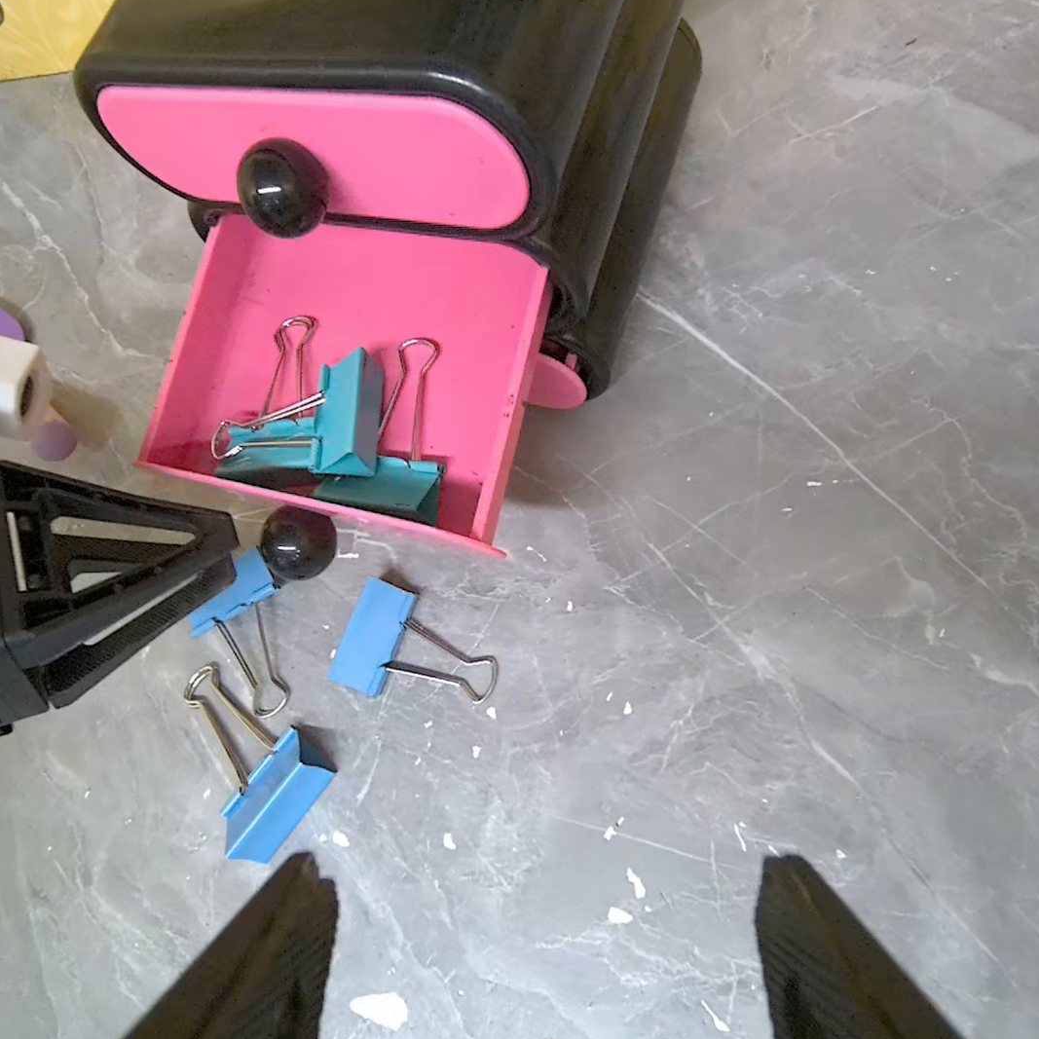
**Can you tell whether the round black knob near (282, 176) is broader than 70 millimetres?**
nope

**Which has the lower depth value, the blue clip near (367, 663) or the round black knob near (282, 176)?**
the round black knob

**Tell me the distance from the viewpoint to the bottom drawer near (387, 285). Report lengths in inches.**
12 inches

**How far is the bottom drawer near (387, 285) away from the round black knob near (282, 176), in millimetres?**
86 millimetres

